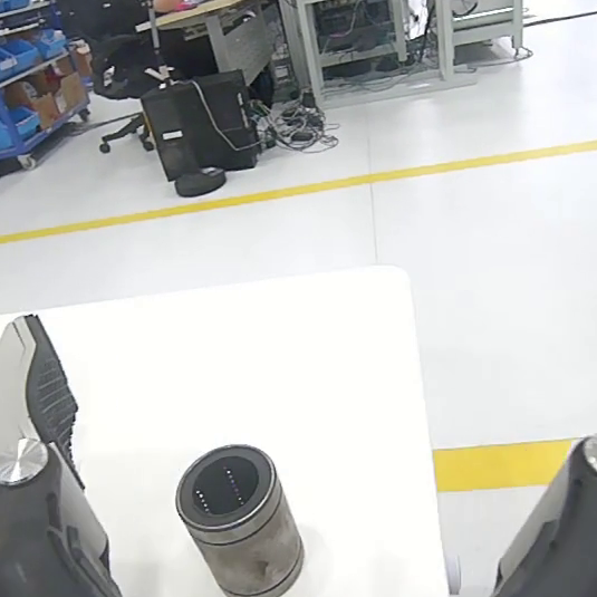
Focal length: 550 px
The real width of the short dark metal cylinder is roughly 0.05 meters.
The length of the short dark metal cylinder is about 0.08 meters.
